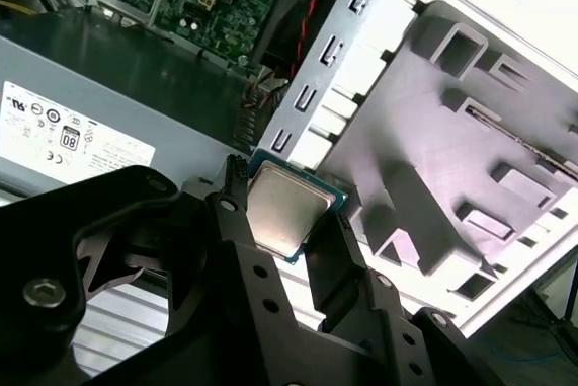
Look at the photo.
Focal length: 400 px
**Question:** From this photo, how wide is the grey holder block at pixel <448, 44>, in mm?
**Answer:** 45

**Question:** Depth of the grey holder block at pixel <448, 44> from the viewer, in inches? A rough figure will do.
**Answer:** 12

